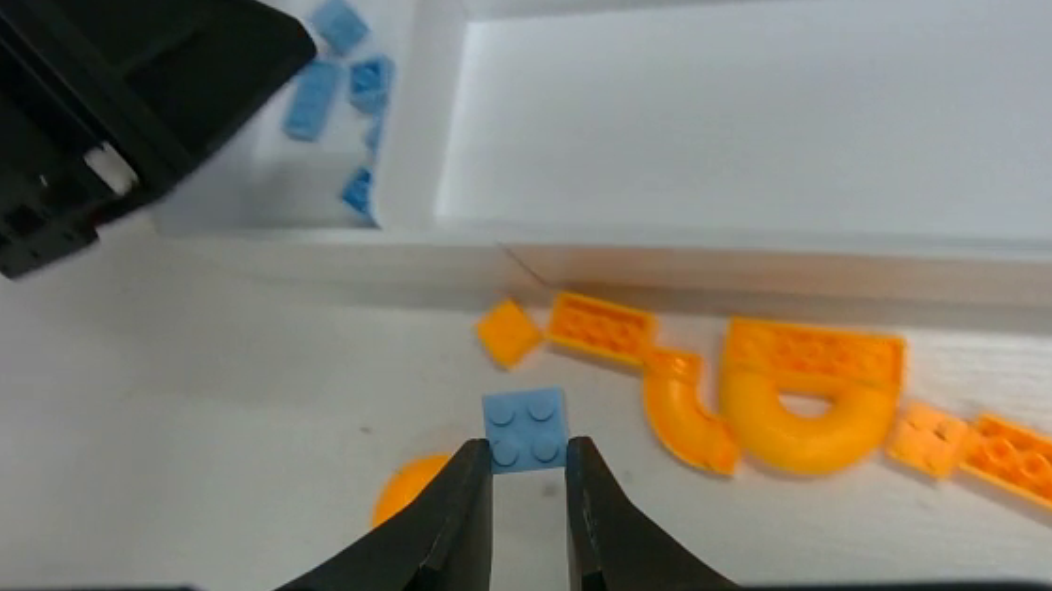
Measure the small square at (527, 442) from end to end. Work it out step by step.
True size ≈ 1.6 cm
Endpoints: (522, 391), (531, 470)
Size in pixels = √((531 − 522)² + (470 − 391)²) = 80 px
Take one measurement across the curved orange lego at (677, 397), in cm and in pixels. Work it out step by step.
True size ≈ 3.8 cm
Endpoints: (657, 348), (708, 470)
Size in pixels = √((708 − 657)² + (470 − 348)²) = 132 px
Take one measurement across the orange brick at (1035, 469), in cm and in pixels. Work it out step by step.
True size ≈ 1.5 cm
Endpoints: (1024, 496), (1049, 439)
Size in pixels = √((1049 − 1024)² + (496 − 439)²) = 62 px
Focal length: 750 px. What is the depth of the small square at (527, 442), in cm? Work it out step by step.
Distance = focal length × true size ÷ size in pixels = 750 × 1.6 ÷ 80 = 15.0 cm
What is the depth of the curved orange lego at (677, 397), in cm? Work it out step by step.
Distance = focal length × true size ÷ size in pixels = 750 × 3.8 ÷ 132 = 21.6 cm
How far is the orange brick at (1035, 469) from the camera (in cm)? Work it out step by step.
Distance = focal length × true size ÷ size in pixels = 750 × 1.5 ÷ 62 = 18.1 cm
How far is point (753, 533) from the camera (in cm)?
20.9
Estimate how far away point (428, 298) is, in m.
0.258
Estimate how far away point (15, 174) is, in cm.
14.2
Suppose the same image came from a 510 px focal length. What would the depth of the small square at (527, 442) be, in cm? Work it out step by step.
Distance = focal length × true size ÷ size in pixels = 510 × 1.6 ÷ 80 = 10.2 cm
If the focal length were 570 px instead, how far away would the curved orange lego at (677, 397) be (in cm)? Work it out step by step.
Distance = focal length × true size ÷ size in pixels = 570 × 3.8 ÷ 132 = 16.4 cm
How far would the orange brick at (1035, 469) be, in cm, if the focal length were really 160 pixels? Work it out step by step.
Distance = focal length × true size ÷ size in pixels = 160 × 1.5 ÷ 62 = 3.9 cm
